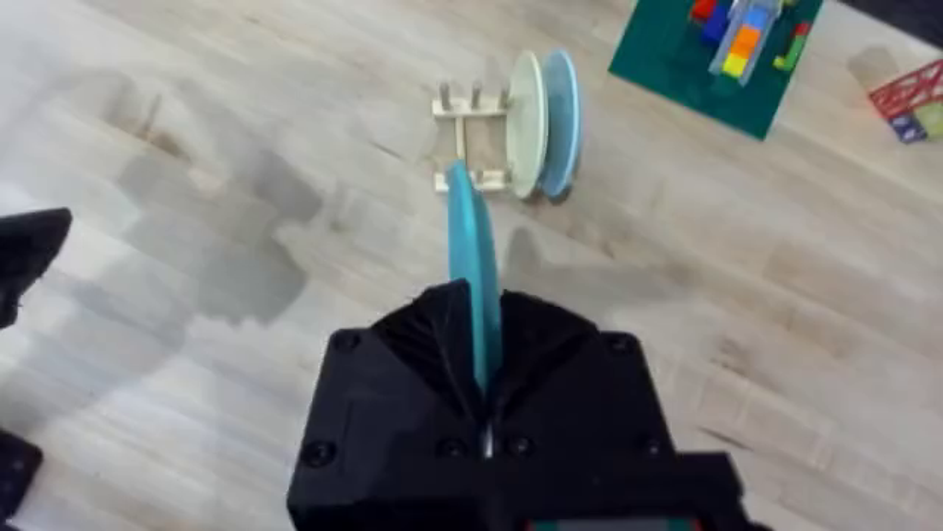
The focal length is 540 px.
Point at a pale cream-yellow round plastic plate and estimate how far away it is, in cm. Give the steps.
Position in the image: (528, 130)
Endpoints: (526, 52), (526, 196)
Span in the image = 196 - 52 = 144 px
Physical span: about 11.1 cm
Distance = focal length * physical span / span in the image = 540 * 11.1 / 144 = 41.6 cm
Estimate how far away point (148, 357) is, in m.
0.488
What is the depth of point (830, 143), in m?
0.506
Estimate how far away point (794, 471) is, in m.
0.494
